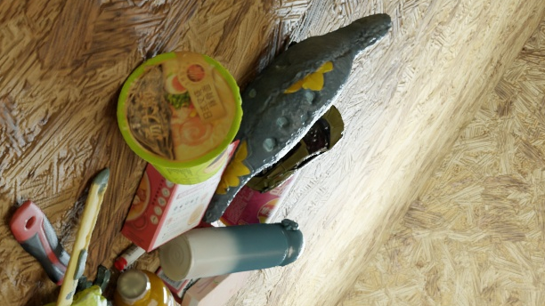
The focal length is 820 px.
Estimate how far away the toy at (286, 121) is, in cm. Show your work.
Edges: (386, 13), (202, 221)
Actual size across the line of sight ≈ 33.9 cm
Size in pixels = √((386 − 202)² + (221 − 13)²) = 278 px
Depth = focal length × actual size / size in pixels = 820 × 33.9 / 278 = 100.0 cm
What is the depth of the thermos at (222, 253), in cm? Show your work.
Edges: (159, 260), (303, 238)
Actual size across the line of sight ≈ 19.1 cm
Size in pixels = √((303 − 159)² + (260 − 238)²) = 146 px
Depth = focal length × actual size / size in pixels = 820 × 19.1 / 146 = 107.3 cm
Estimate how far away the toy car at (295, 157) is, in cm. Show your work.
Edges: (256, 190), (341, 114)
Actual size across the line of sight ≈ 15.1 cm
Size in pixels = √((341 − 256)² + (190 − 114)²) = 114 px
Depth = focal length × actual size / size in pixels = 820 × 15.1 / 114 = 108.6 cm
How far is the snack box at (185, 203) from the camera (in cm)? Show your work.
Edges: (122, 234), (235, 144)
Actual size across the line of sight ≈ 16.3 cm
Size in pixels = √((235 − 122)² + (234 − 144)²) = 144 px
Depth = focal length × actual size / size in pixels = 820 × 16.3 / 144 = 92.8 cm
